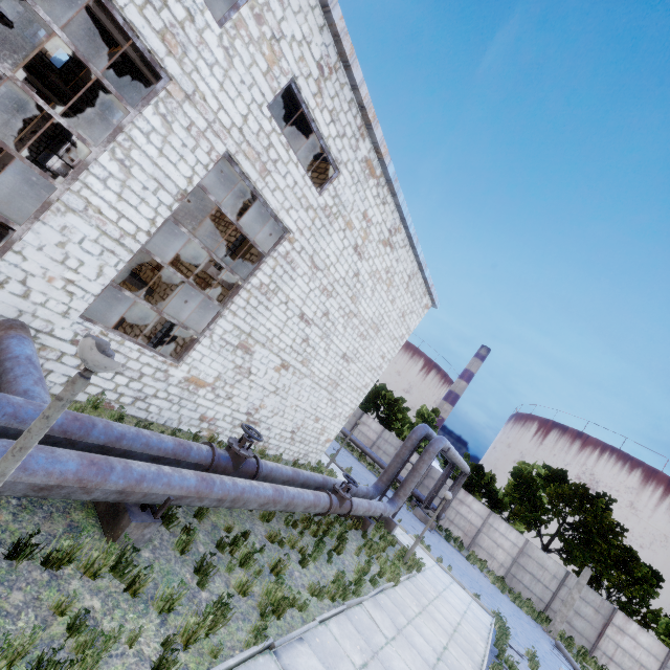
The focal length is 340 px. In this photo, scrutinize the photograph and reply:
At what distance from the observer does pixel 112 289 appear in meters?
15.5

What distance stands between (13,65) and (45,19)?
59.7 feet

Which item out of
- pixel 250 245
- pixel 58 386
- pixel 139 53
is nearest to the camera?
pixel 139 53

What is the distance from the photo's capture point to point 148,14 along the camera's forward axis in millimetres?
6082

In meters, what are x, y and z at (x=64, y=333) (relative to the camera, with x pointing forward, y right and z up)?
(7.34, -5.93, 0.03)

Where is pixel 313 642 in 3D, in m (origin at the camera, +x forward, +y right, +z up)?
(6.32, -0.40, -5.80)

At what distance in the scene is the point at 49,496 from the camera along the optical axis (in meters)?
4.12

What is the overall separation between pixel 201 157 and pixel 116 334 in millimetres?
4699

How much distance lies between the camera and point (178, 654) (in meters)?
4.43

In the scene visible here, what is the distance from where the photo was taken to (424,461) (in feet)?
52.3

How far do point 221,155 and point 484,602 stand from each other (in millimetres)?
22385

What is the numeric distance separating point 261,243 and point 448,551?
22669 millimetres

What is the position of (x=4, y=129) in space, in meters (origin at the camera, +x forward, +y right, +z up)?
(17.48, -17.24, 10.74)

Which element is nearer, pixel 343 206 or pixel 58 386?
pixel 58 386

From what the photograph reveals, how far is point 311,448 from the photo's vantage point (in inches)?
657

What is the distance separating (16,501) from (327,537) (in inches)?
340

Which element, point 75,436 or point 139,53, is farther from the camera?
point 139,53

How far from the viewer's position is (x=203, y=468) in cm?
717

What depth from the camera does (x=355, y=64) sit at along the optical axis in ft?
29.7

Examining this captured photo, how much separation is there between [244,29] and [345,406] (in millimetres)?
14574

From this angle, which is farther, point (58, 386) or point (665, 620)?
point (665, 620)

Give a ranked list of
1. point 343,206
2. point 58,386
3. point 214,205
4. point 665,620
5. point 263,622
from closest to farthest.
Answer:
point 263,622 → point 58,386 → point 343,206 → point 214,205 → point 665,620

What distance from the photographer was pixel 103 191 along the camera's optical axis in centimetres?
673
